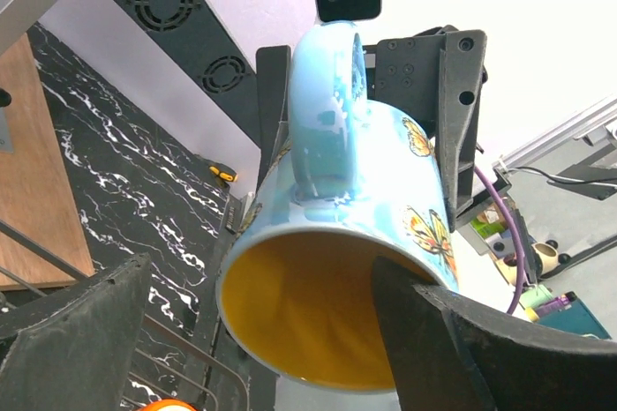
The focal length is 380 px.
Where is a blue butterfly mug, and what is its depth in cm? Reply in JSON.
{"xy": [345, 209], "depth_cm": 11.2}
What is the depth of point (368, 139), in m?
0.137
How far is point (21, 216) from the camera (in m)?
0.414
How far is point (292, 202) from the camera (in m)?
0.119
